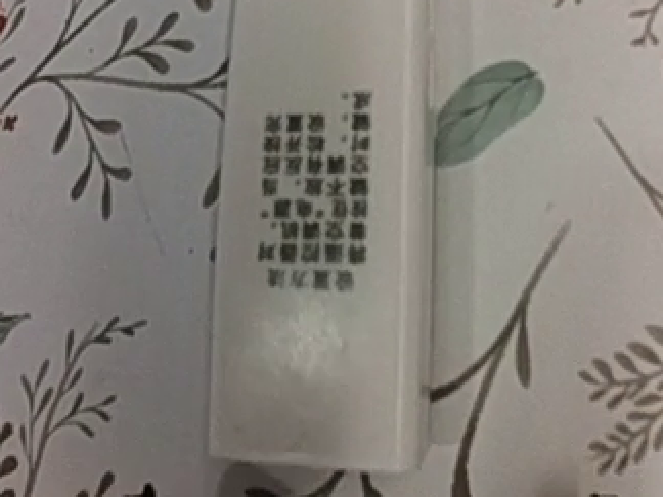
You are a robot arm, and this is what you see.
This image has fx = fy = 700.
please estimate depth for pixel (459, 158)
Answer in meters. 0.114 m.
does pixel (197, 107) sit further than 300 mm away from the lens No.
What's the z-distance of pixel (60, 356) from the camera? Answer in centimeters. 12.9 cm.
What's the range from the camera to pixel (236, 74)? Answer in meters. 0.097 m.
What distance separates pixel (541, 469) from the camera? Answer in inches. 4.2 in.
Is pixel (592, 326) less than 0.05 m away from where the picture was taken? No.
